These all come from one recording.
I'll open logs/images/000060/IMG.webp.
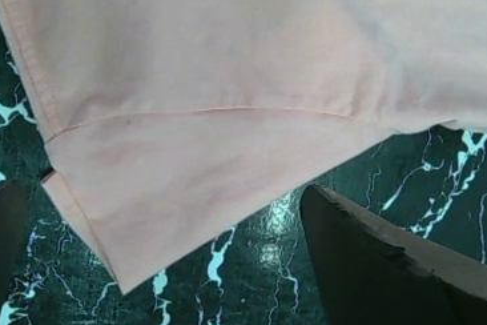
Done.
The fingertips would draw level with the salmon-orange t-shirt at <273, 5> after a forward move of 14.1 cm.
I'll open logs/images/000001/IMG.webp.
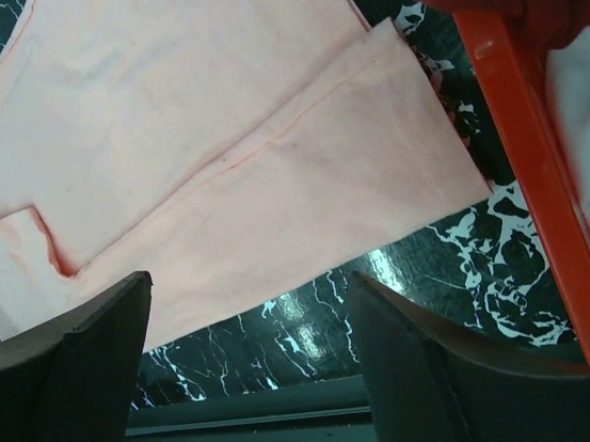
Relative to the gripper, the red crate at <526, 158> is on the right.
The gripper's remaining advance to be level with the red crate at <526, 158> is 4.4 cm.
